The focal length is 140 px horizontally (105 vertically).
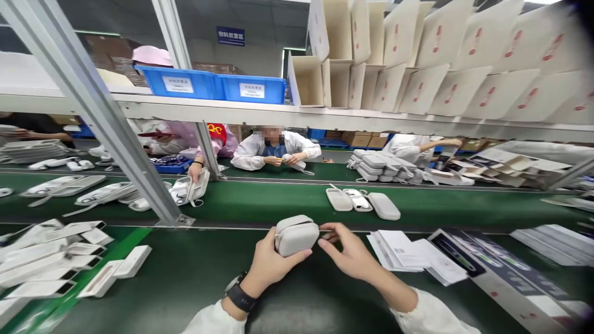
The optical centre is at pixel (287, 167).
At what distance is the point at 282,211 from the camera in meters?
0.62

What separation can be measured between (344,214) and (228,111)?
0.64m

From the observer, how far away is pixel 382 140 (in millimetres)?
3542

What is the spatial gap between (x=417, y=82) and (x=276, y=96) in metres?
0.27

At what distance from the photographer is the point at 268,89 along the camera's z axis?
0.30 metres

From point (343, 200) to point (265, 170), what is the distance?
531 millimetres

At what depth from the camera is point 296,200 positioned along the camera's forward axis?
66.7cm

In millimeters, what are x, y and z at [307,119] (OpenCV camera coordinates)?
(42, -135, 307)

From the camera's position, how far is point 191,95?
301 mm

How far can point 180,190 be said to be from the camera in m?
0.62

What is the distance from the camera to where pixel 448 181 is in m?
0.94

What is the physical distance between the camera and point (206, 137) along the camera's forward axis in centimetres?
62.4

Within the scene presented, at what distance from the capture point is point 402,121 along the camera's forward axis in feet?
1.03

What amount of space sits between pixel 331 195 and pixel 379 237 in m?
0.28

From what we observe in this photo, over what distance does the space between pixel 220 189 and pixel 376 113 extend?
769mm

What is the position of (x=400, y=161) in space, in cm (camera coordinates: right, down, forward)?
(68.6, -4.2, 88.3)

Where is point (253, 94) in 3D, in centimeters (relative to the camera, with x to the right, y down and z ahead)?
(-7.3, -20.5, 30.6)
